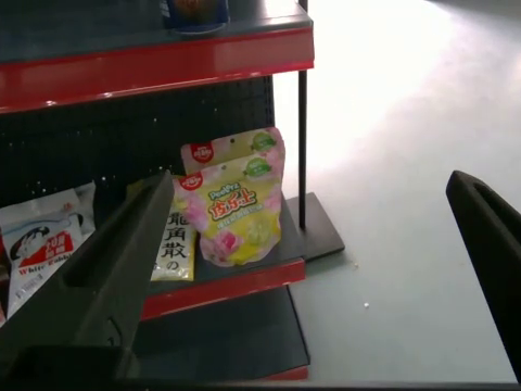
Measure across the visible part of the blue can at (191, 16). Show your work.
True size ≈ 6.1 cm
Edge pixels: (163, 16), (228, 16)
Apparent size = 228 - 163 = 65 px
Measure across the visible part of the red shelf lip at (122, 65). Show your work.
True size ≈ 4.0 cm
Edge pixels: (120, 50), (126, 95)
Apparent size = √((126 - 120)² + (95 - 50)²) = 45 px
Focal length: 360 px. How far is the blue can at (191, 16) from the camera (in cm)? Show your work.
Distance = focal length · true size / apparent size = 360 · 6.1 / 65 = 33.8 cm
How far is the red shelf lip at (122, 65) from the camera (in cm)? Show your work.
Distance = focal length · true size / apparent size = 360 · 4.0 / 45 = 32.0 cm
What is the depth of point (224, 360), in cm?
98.2
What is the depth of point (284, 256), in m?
0.690
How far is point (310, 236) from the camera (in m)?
1.356
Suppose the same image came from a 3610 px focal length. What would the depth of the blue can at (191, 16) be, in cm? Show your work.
Distance = focal length · true size / apparent size = 3610 · 6.1 / 65 = 338.8 cm
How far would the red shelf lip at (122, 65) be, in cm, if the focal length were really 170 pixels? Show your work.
Distance = focal length · true size / apparent size = 170 · 4.0 / 45 = 15.1 cm
